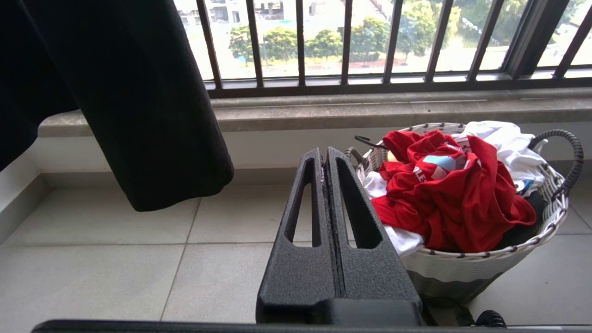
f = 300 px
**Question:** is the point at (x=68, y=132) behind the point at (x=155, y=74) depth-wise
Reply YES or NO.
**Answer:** YES

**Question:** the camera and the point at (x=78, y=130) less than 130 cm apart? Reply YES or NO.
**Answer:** YES

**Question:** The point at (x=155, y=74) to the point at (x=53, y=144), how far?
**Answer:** ~96.9 cm

